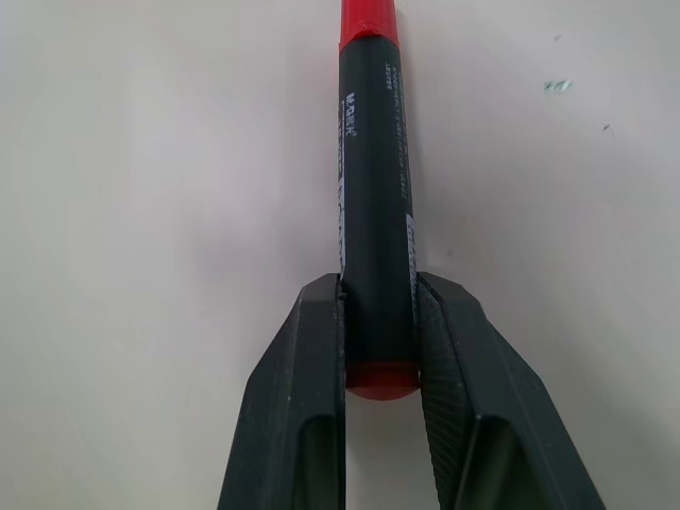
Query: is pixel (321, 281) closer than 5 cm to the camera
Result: No.
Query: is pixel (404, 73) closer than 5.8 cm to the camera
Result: No.
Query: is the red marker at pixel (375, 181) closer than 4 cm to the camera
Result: No.
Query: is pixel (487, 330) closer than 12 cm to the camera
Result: Yes.
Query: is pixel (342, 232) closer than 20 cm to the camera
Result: Yes.
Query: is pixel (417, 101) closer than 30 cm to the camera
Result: Yes.
